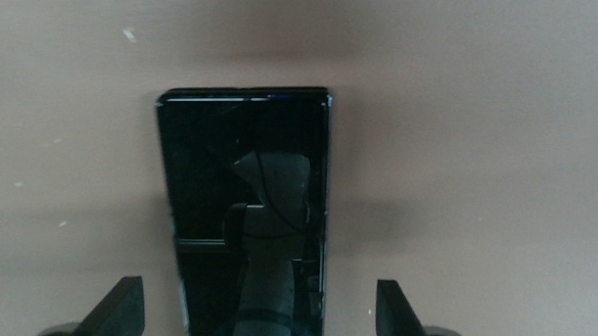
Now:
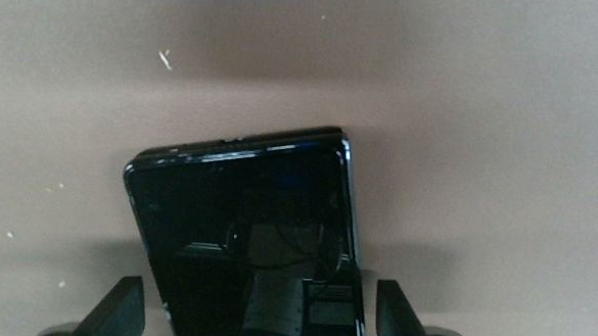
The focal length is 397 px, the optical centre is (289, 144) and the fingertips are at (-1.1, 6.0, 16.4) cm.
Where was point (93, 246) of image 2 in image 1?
[121, 201]
